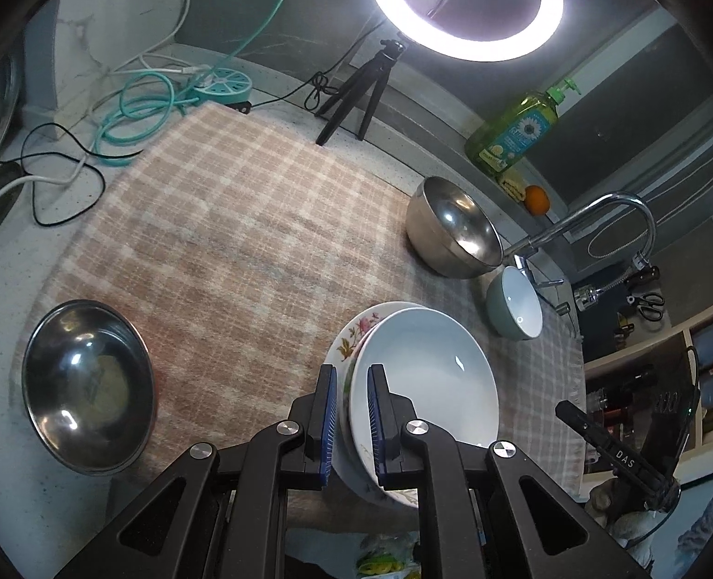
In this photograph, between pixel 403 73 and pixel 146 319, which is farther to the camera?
pixel 403 73

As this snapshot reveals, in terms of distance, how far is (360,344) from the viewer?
0.212m

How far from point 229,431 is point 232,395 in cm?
2.9

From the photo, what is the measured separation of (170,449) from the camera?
15.4 centimetres

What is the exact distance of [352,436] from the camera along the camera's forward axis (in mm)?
181

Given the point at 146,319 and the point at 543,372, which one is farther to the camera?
the point at 543,372

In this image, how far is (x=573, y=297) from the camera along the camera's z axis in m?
0.635

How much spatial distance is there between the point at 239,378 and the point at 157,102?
0.445 m

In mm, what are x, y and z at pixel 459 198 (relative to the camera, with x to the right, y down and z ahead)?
(148, -132, 376)

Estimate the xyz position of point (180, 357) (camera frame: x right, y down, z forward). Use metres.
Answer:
(-0.137, 0.052, 0.186)

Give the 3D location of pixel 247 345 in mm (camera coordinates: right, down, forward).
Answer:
(-90, 45, 219)

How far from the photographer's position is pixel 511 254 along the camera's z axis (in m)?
0.469

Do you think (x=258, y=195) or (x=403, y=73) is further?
(x=403, y=73)

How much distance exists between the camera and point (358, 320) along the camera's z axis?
0.820ft

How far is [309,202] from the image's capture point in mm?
310

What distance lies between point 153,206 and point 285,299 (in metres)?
0.162

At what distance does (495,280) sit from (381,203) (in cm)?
19.0

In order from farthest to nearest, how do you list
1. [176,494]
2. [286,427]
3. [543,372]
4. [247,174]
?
[543,372]
[247,174]
[286,427]
[176,494]

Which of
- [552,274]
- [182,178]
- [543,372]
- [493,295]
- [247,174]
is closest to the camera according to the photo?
[182,178]

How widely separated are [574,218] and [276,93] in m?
0.568

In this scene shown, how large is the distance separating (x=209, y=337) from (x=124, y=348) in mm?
73

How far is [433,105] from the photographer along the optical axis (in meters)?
0.506

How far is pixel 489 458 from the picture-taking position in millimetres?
62
